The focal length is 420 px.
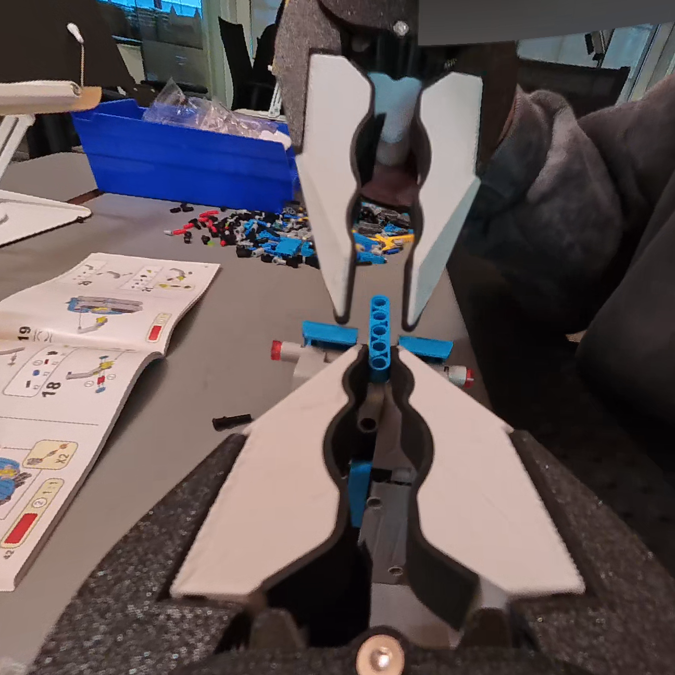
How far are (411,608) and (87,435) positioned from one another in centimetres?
20.6

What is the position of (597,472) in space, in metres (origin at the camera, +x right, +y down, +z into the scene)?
(0.164, 0.085, 0.236)

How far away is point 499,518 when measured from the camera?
6.8 cm

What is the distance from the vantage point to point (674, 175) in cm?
24.3

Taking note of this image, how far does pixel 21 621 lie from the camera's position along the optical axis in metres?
0.175

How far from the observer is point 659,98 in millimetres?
280

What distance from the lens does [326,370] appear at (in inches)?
4.65

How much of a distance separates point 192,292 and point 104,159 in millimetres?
358

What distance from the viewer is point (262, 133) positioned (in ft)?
2.340

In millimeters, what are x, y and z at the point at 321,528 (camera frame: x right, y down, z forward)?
(-3, 33, 70)

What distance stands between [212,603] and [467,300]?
434 mm

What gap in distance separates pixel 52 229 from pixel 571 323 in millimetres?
577

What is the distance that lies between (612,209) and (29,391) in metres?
0.404

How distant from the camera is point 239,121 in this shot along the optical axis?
0.734 meters

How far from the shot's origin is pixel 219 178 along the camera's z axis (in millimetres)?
672

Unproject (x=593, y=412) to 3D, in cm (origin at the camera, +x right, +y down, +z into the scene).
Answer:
(19.3, 5.7, 28.9)

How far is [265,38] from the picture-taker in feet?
9.574

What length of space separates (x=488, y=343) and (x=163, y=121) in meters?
0.620
